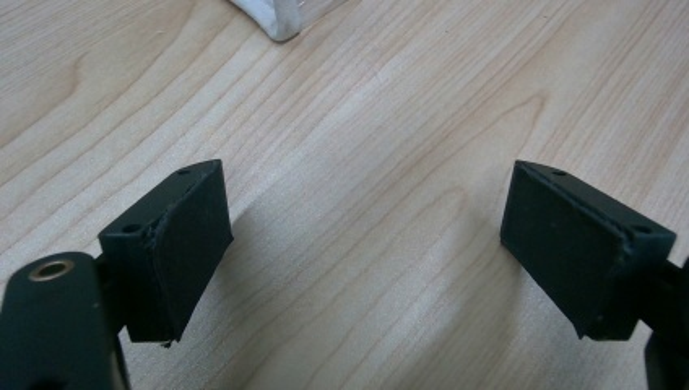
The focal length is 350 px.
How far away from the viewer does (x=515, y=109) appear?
119 mm

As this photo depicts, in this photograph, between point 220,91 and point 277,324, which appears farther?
point 220,91

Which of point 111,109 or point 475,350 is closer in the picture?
point 475,350

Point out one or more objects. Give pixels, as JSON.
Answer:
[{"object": "clear bag", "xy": [272, 20]}]

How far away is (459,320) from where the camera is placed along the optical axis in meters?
0.091

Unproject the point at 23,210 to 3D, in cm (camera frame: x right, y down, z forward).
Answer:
(-9.2, 0.5, 10.1)

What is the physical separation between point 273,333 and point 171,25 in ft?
0.386

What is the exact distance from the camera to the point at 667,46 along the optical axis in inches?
5.22

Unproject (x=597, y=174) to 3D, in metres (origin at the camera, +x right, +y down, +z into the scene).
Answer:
(0.080, -0.006, 0.110)

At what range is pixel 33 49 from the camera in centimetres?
12.5

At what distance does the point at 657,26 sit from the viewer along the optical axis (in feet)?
0.449

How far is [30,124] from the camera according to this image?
11.2 centimetres

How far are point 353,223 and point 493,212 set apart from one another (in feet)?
0.137

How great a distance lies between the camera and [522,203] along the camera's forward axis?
80 millimetres

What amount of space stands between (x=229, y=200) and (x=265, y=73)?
48 millimetres

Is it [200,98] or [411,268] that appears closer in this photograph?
[411,268]

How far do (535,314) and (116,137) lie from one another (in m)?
0.134

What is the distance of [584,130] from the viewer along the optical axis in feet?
0.381
